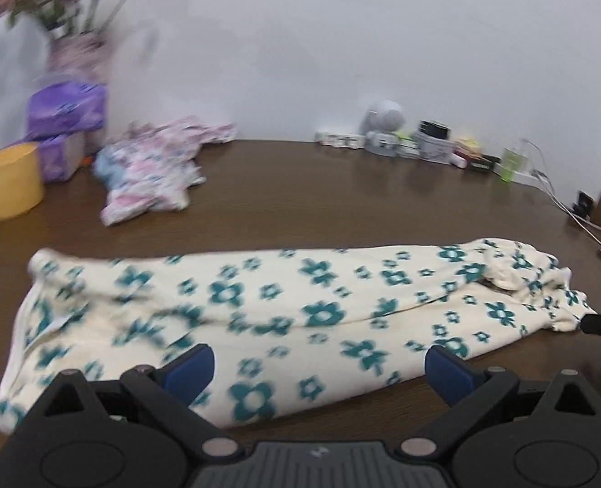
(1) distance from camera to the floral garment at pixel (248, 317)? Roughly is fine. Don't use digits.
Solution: Twenty-two centimetres.
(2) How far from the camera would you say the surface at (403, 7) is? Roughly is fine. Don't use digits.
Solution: Sixty-two centimetres.
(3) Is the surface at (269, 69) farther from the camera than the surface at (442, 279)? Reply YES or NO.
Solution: YES.
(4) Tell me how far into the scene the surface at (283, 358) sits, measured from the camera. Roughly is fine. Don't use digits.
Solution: Nineteen centimetres.
